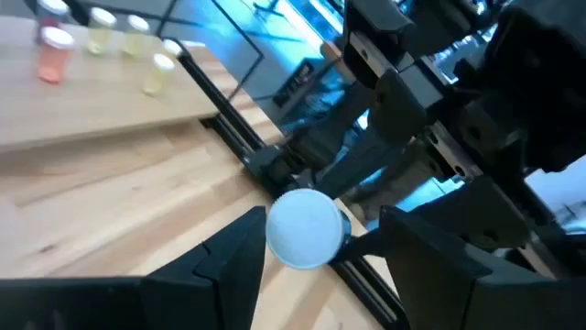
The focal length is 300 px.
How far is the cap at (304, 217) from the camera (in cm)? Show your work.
Physical size ≈ 2.6 cm
Opposite edges: (304, 189), (304, 269)
Apparent size = 269 - 189 = 80 px
Distance from the camera = focal length × physical size / apparent size = 300 × 2.6 / 80 = 9.8 cm
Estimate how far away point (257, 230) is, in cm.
8.9
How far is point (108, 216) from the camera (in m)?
0.348
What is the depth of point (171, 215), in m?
0.402
